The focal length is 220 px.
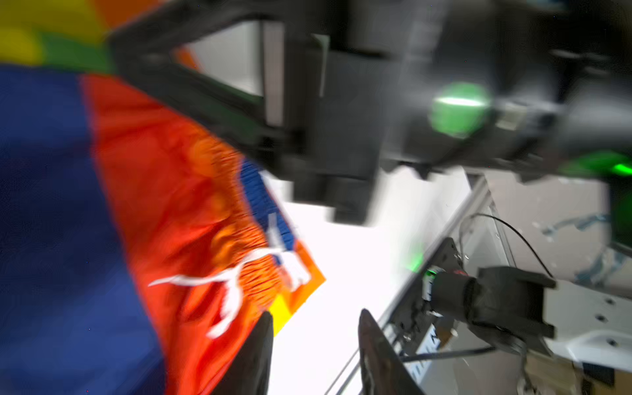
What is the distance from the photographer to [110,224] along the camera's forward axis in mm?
152

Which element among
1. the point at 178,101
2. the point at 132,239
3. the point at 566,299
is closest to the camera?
the point at 178,101

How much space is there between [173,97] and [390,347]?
0.379ft

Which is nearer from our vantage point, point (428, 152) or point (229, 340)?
point (428, 152)

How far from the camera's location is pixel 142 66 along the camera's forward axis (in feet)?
0.273

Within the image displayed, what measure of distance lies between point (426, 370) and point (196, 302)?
370mm

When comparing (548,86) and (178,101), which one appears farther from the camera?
(178,101)

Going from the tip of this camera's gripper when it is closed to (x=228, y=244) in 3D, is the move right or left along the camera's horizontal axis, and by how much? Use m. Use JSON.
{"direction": "left", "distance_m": 0.068}

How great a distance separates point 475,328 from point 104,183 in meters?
0.396

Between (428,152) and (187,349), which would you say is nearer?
(428,152)

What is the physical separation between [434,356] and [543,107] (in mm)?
404

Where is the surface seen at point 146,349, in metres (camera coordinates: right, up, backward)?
(-0.123, -0.107, -0.162)

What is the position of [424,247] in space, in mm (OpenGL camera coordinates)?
(188, -87, -379)

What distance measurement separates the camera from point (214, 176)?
183 millimetres

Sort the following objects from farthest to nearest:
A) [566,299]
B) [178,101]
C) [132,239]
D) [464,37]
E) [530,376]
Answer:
[530,376] → [566,299] → [132,239] → [178,101] → [464,37]

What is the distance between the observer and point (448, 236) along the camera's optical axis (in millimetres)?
420

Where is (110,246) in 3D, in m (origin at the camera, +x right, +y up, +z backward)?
(-0.140, -0.035, -0.152)

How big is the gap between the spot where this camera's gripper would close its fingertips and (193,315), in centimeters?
11.9

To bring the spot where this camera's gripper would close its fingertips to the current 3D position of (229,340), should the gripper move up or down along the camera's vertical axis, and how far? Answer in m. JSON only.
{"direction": "down", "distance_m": 0.055}

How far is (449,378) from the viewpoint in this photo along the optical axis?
14.85 inches

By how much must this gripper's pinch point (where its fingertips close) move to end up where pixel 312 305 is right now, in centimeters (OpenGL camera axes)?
(-0.1, -7.1, -16.3)

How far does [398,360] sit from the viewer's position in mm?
67

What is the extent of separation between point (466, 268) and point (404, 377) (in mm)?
481

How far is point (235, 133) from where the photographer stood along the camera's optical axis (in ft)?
0.280

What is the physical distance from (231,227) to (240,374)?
0.129m

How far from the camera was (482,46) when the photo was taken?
0.064 metres

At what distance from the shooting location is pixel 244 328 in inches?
6.86
